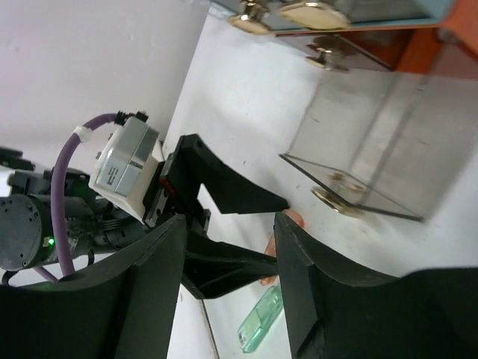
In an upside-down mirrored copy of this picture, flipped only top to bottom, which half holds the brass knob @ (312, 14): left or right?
Right

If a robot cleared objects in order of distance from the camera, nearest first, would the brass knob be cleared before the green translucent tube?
Yes

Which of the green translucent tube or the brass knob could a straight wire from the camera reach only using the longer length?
The green translucent tube

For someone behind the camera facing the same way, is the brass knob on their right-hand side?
Yes

